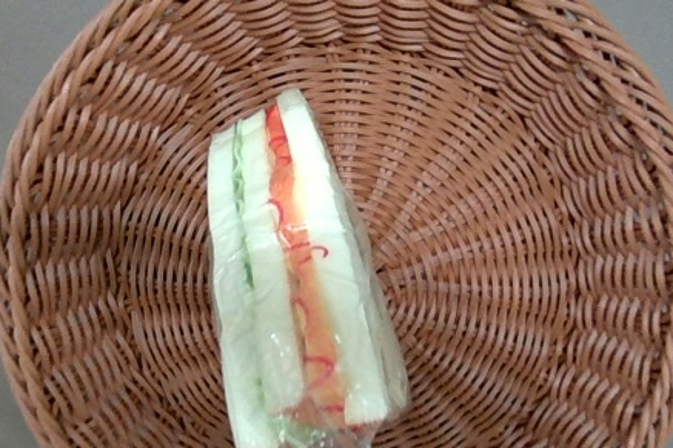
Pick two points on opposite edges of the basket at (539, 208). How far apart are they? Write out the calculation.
Physical size ≈ 29.1 cm
Opposite edges: (36, 436), (661, 92)
Apparent size = √((661 - 36)² + (436 - 92)²) = 713 px
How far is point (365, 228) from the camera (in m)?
0.267
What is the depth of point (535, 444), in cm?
28.1
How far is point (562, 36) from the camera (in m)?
0.218
